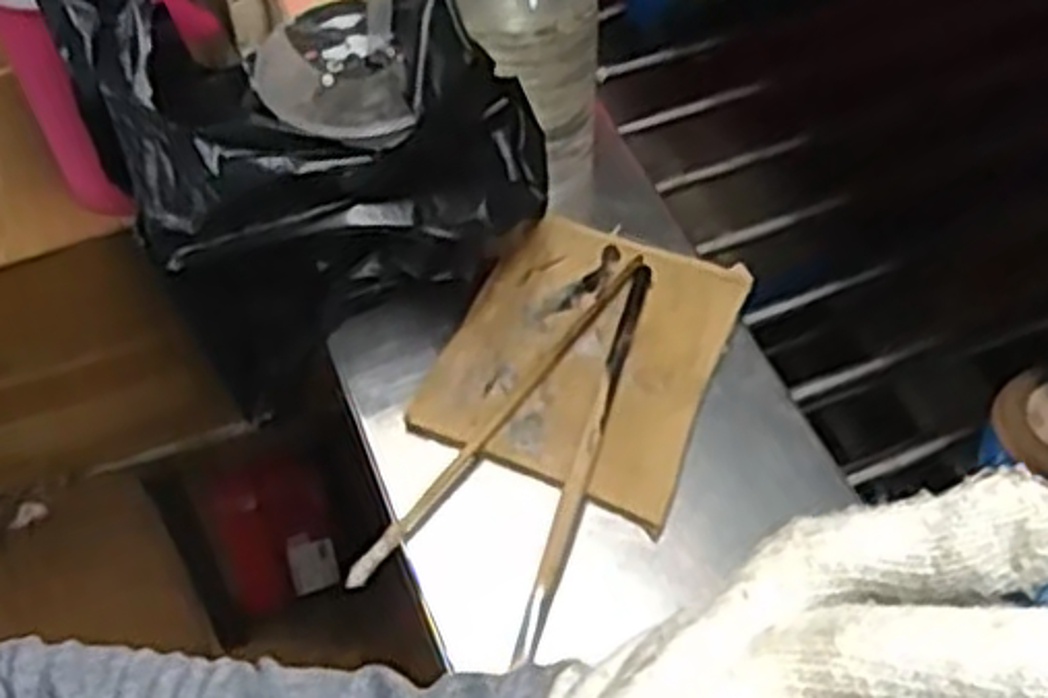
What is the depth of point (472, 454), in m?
0.69
